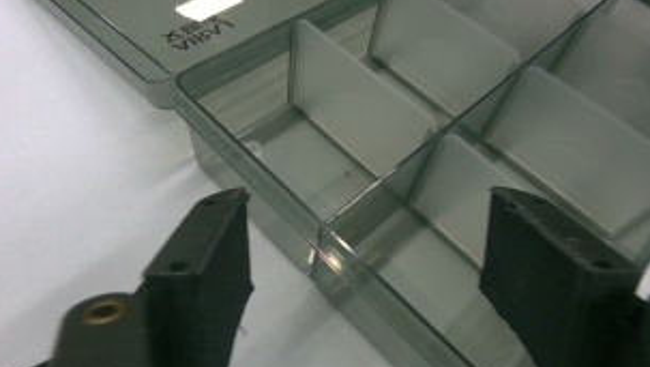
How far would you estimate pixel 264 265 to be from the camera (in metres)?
0.15

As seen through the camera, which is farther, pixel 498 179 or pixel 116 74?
pixel 116 74

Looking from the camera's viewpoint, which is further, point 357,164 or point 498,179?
point 357,164

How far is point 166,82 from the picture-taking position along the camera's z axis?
18.1 cm

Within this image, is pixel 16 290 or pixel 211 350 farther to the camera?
pixel 16 290

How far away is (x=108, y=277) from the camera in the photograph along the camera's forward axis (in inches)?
5.68

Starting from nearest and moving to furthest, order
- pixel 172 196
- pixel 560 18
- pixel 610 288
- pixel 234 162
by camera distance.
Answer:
1. pixel 610 288
2. pixel 234 162
3. pixel 172 196
4. pixel 560 18

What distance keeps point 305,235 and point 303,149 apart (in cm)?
6.4

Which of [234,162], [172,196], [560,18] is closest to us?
[234,162]

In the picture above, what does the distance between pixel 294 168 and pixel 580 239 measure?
11.3 cm

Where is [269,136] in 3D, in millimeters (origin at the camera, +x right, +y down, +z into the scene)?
(-22, -18, 181)

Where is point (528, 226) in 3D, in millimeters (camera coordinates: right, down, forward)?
(36, 8, 82)

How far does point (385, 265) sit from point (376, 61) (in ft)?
0.32

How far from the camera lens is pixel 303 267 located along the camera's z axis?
0.15 metres

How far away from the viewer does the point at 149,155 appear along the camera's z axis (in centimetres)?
17.2

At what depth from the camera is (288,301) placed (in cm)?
14.7

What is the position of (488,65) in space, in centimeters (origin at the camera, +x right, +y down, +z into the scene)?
(6.0, -4.3, 16.9)

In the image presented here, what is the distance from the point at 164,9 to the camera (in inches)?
8.57

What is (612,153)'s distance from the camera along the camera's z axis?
0.15 m

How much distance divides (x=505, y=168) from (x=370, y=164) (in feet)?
0.19

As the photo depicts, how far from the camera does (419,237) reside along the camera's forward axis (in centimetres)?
16.3

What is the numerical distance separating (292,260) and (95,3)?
6.18 inches
